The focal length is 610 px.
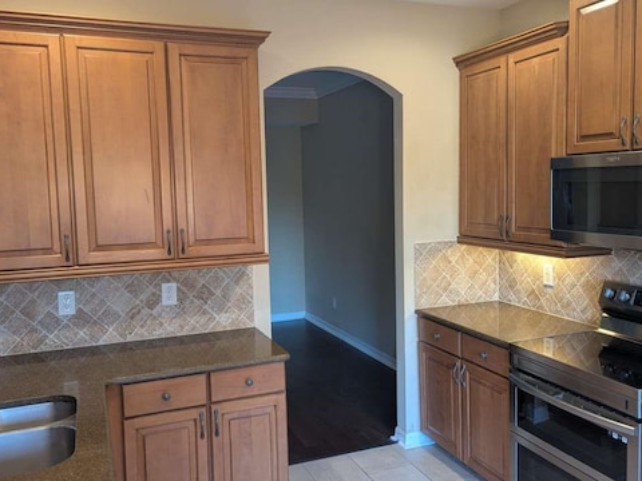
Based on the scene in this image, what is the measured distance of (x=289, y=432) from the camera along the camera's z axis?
4080 mm

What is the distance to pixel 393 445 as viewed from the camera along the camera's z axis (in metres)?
3.83

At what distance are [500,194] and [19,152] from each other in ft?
7.81

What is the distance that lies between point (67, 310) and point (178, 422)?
2.72 ft

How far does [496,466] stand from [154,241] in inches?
79.5

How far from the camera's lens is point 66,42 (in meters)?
2.57

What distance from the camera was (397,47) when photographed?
11.7 ft

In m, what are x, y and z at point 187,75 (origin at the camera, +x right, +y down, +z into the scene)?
(-0.59, -0.74, 2.74)

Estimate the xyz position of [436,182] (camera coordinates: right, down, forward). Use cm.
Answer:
(70, -35, 372)

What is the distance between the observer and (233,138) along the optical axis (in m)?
2.84

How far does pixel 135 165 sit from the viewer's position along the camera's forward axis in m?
2.70

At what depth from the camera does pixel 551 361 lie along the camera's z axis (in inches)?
105

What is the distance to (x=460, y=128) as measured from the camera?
3.69 metres

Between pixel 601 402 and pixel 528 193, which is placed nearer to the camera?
pixel 601 402

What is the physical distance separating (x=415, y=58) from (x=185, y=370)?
7.28ft

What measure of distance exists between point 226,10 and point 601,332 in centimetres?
249

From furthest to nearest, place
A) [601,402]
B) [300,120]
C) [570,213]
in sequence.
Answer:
[300,120], [570,213], [601,402]

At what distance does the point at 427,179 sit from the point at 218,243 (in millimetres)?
1448

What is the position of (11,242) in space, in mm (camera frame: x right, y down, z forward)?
(-1281, 8, 2548)

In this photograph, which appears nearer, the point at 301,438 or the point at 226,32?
the point at 226,32

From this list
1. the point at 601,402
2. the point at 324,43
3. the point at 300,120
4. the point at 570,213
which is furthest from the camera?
the point at 300,120

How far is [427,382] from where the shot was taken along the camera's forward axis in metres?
3.68

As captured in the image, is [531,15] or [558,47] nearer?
[558,47]
